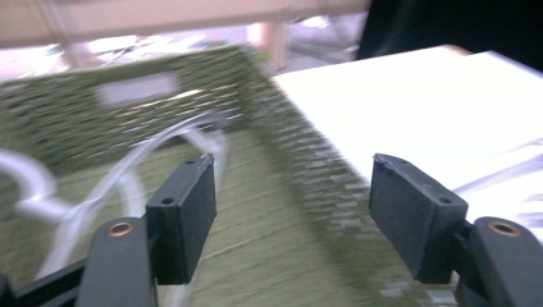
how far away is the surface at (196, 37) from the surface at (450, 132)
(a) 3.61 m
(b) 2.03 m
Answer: (b) 2.03 m
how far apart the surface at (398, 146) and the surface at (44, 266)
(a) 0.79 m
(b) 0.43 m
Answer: (b) 0.43 m
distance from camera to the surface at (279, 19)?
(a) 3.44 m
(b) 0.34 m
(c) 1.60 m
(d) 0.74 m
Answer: (c) 1.60 m
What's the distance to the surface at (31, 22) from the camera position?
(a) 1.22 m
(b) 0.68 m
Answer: (a) 1.22 m
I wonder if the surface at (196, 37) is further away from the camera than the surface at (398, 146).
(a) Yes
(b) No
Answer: (a) Yes
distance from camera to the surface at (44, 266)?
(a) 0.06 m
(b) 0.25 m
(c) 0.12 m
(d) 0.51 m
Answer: (b) 0.25 m
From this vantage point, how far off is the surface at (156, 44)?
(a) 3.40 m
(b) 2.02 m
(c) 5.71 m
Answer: (b) 2.02 m
